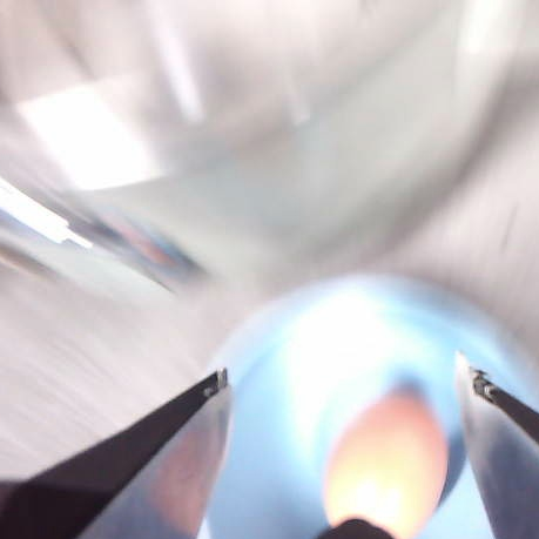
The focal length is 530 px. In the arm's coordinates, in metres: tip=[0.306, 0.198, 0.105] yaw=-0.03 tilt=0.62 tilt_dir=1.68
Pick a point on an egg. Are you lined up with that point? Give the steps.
Egg: pixel (385, 464)
Going straight down, the gripper lands at: (361, 390)
Offset right in the picture ≈ 0.009 m
Offset up in the picture ≈ -0.024 m
Picture right, in the arm's axes = (cos(yaw), sin(yaw)) = (cos(-0.03), sin(-0.03)) = (1.000, -0.030)
Picture up, in the arm's axes = (-sin(yaw), cos(yaw)) = (0.030, 1.000)
Move = offset right × picture right + offset up × picture up = 0.009 × (1.000, -0.030) + (-0.024) × (0.030, 1.000) = (0.008, -0.024) m
Goal = tip + move = (0.306, 0.198) + (0.008, -0.024) = (0.314, 0.174) m
Distance to move = √(0.008² + (-0.024)²) = 0.025 m
Lined up (within 0.02 m)? 0.025 ≥ 0.02, so no
